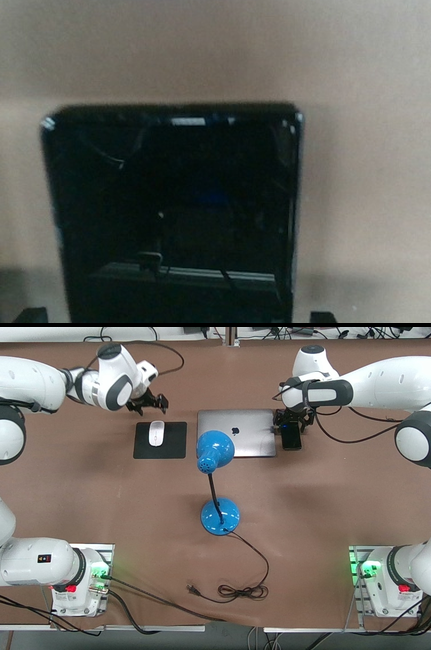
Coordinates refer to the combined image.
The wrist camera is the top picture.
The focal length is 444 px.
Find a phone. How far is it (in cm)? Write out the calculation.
Location: (176, 261)
Opposite edges: (63, 268), (294, 268)
Size in the image = 294 - 63 = 231 px
Physical size ~ 6.8 cm
Depth = focal length * physical size / size in the image = 444 * 6.8 / 231 = 13.1 cm
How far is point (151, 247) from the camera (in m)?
0.128
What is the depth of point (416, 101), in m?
0.124
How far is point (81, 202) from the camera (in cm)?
12.3
